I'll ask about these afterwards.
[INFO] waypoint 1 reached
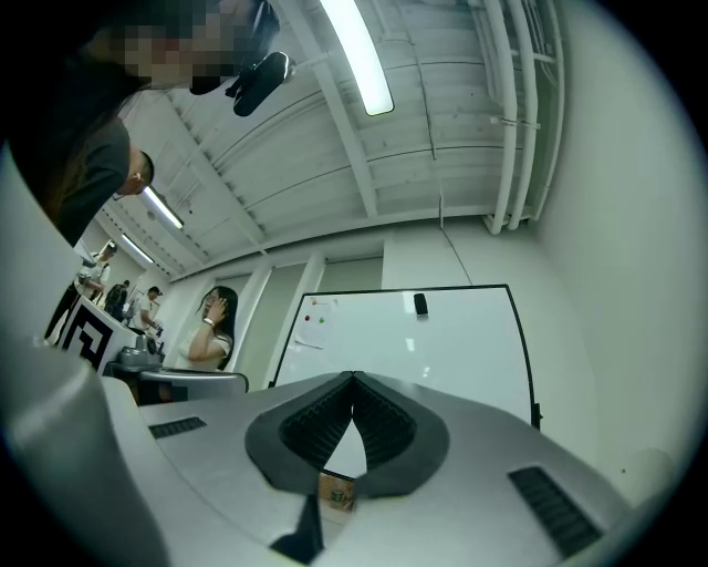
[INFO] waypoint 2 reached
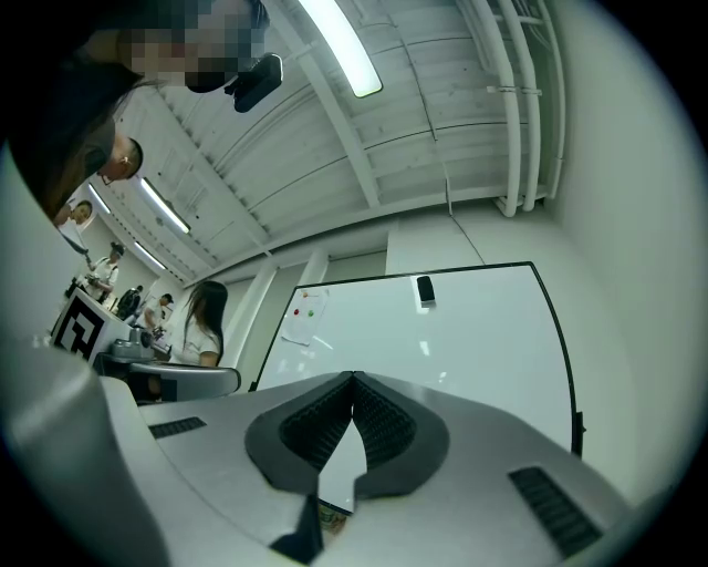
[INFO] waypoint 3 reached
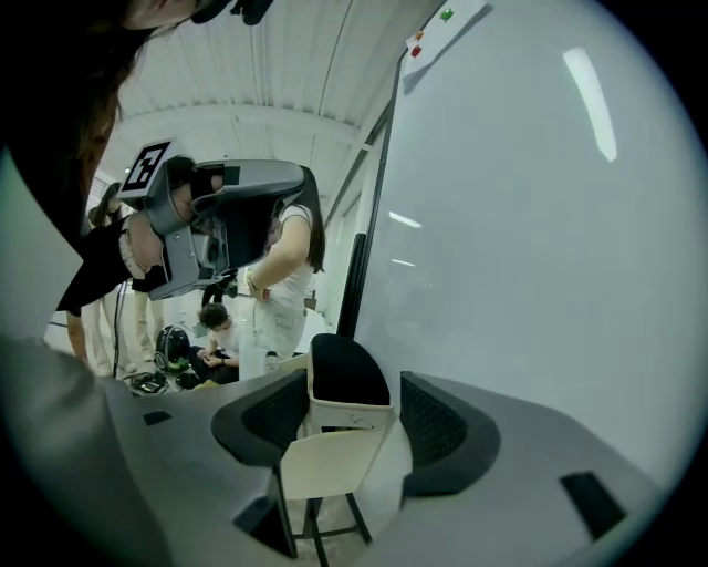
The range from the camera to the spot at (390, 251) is 0.17 m.
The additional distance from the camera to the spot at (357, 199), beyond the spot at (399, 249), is 2.41 m.
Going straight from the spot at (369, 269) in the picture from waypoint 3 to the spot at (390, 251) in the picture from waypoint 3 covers 0.05 m.
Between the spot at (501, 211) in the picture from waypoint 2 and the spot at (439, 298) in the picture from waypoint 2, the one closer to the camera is the spot at (439, 298) in the picture from waypoint 2.
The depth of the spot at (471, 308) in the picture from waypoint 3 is 0.08 m.
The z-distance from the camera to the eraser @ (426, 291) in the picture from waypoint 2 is 0.60 m.
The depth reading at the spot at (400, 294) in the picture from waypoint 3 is 0.15 m.
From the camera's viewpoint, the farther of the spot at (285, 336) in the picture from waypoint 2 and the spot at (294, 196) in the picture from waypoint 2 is the spot at (294, 196) in the picture from waypoint 2.
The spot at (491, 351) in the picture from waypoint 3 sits 0.07 m from the camera.
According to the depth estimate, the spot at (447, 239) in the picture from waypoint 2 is 1.18 m from the camera.
